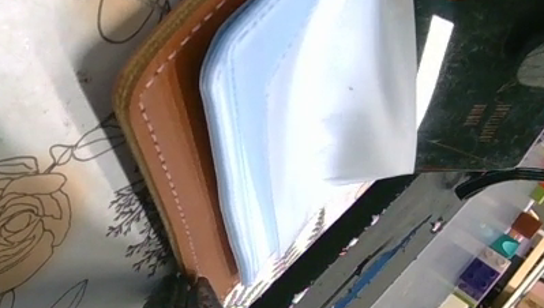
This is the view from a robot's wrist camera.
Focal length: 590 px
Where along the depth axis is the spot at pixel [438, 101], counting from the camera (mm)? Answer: About 160 millimeters
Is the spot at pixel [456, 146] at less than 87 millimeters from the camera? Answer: No
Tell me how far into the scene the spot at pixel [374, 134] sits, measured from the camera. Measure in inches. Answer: About 6.4 inches
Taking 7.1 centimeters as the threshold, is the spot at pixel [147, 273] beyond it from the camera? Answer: Yes
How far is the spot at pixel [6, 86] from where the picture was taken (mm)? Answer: About 76 millimeters
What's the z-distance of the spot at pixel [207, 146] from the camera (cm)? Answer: About 11.6 centimeters
